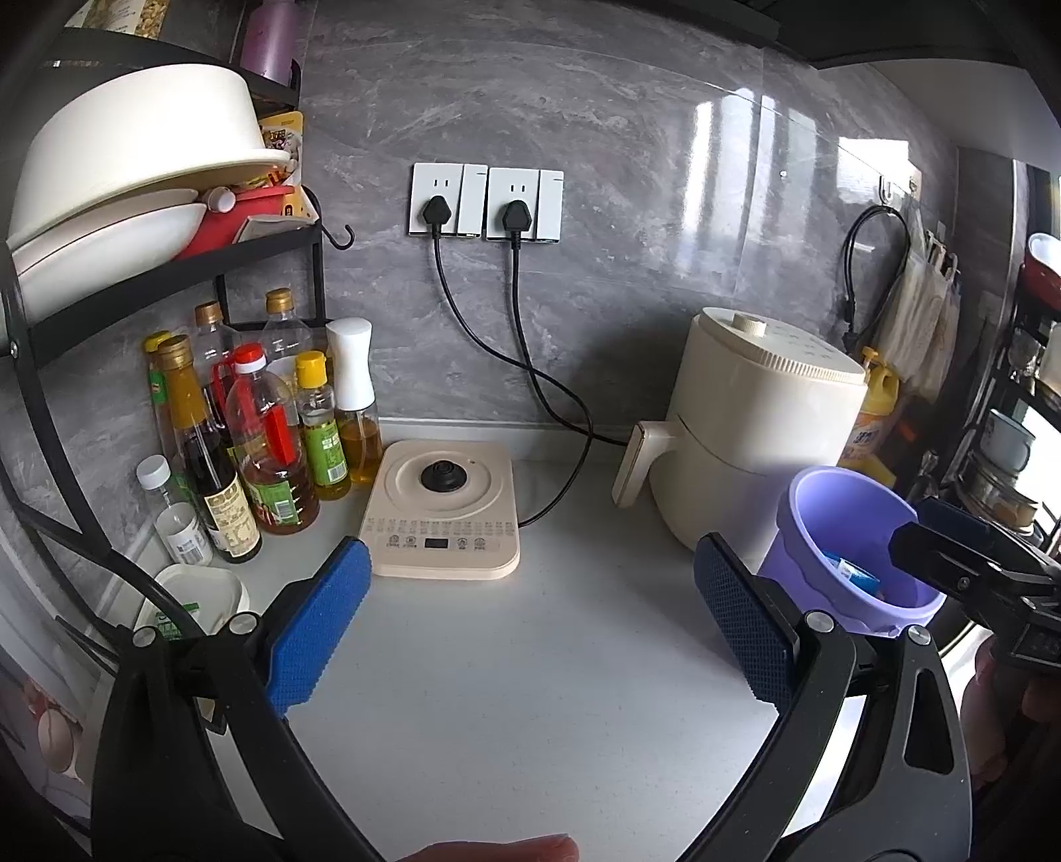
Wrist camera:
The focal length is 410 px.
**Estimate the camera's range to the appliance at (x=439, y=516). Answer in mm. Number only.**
434

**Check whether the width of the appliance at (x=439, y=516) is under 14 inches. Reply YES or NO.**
YES

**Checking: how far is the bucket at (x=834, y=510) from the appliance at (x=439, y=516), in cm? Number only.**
43.2

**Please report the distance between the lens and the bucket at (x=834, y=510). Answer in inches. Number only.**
13.2

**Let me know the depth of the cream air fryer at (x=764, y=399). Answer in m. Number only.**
0.333

